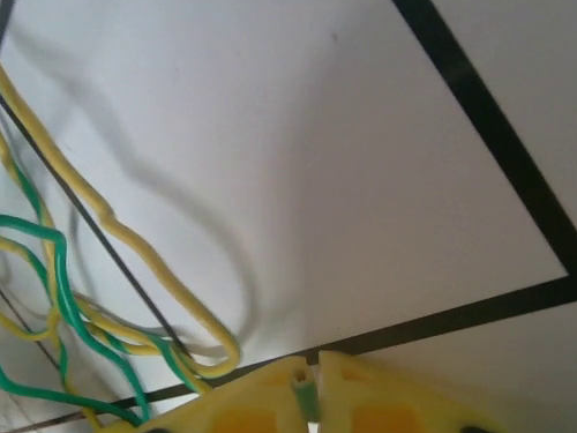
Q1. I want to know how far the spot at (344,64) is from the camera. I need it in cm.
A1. Estimated at 6.3 cm.

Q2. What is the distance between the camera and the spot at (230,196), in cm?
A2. I'd estimate 8.8 cm.

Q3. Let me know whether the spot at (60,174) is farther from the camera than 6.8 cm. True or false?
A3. True.

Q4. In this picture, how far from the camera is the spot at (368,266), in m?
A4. About 0.076 m.

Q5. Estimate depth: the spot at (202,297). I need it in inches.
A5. Around 4.3 in.

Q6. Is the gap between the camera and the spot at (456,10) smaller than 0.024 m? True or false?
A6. False.

